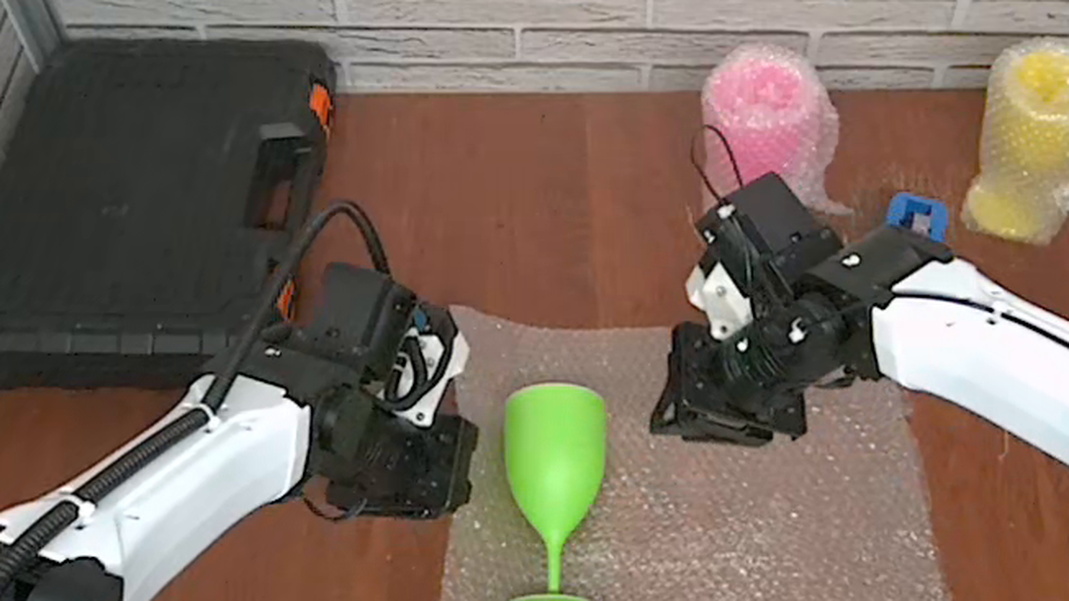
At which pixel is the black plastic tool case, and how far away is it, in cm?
(135, 221), 103.0 cm
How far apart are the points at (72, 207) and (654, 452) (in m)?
0.550
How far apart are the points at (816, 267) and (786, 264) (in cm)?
4.5
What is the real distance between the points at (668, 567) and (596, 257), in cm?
30.5
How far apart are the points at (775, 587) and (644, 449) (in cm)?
14.8
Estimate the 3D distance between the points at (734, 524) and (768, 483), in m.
0.046
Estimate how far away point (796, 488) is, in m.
0.952
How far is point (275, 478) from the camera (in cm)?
61.7
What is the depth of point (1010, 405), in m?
0.580
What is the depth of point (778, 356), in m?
0.745
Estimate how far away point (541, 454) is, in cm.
90.5
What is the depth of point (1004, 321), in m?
0.597
